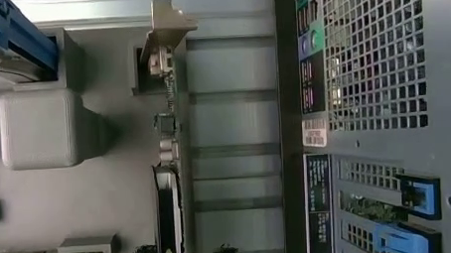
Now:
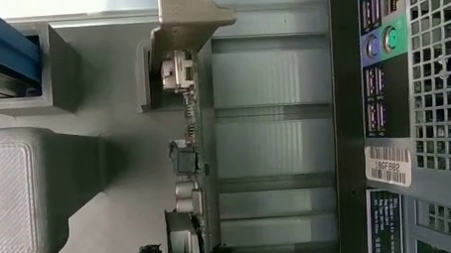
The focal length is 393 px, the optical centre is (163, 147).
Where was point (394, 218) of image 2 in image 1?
[325, 176]
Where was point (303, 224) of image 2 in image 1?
[257, 183]
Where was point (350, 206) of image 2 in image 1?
[291, 167]
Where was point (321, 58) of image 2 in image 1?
[271, 54]
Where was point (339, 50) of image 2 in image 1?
[282, 47]
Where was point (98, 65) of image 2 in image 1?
[99, 59]
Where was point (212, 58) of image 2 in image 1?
[186, 54]
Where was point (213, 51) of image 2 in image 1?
[187, 48]
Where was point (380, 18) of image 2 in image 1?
[309, 24]
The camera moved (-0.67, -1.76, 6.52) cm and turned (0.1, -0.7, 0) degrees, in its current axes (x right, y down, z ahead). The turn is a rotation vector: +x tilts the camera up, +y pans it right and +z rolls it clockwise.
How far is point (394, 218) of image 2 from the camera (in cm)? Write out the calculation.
Same point in image 1: (325, 176)
Lens distortion: small
Corrected for the turn = (325, 176) rotated by (-0.1, 0.7, 0) degrees = (331, 177)
Shift in x = 331 - 394 = -63 px
Pixels from centre = 331 - 163 = 168 px
Depth = (focal length * move right - pixels from centre * move ahead) / shift = (393 * (-0.67) - 168 * 6.52) / (-63) = (-263.31 - 1095.36) / (-63) = -1358.67 / (-63) = 21.6 cm
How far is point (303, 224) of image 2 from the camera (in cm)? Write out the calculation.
Same point in image 1: (257, 183)
Lens distortion: small
Corrected for the turn = (257, 183) rotated by (-0.1, 0.7, 0) degrees = (262, 184)
Shift in x = 262 - 303 = -41 px
Pixels from centre = 262 - 163 = 99 px
Depth = (focal length * move right - pixels from centre * move ahead) / shift = (393 * (-0.67) - 99 * 6.52) / (-41) = (-263.31 - 645.48) / (-41) = -908.79 / (-41) = 22.2 cm
